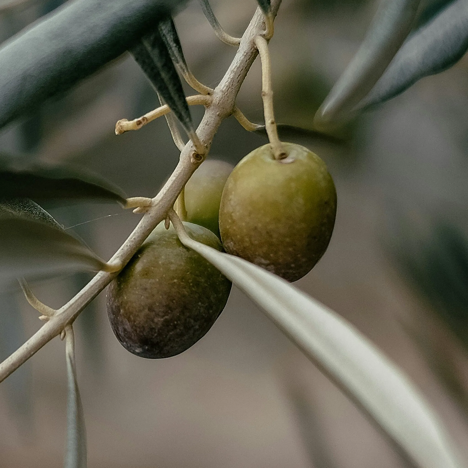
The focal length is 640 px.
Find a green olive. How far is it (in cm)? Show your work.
Location: (278, 210)
Endpoints: (275, 274), (283, 142)
Apparent span = sqrt((283 - 275)^2 + (274 - 142)^2) = 132 px
True span: about 2.2 cm
Depth = focal length * true span / apparent span = 640 * 2.2 / 132 = 10.7 cm
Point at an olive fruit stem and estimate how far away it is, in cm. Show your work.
Location: (268, 97)
Endpoints: (259, 35), (276, 158)
Apparent span = sqrt((276 - 259)^2 + (158 - 35)^2) = 124 px
True span: about 2.1 cm
Depth = focal length * true span / apparent span = 640 * 2.1 / 124 = 10.8 cm
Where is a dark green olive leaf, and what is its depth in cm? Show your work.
Location: (163, 75)
Endpoints: (144, 36), (191, 130)
Apparent span = sqrt((191 - 144)^2 + (130 - 36)^2) = 105 px
True span: about 1.5 cm
Depth = focal length * true span / apparent span = 640 * 1.5 / 105 = 9.1 cm
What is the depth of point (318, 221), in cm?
10.7
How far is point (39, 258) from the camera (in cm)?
10.3
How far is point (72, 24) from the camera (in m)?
0.085
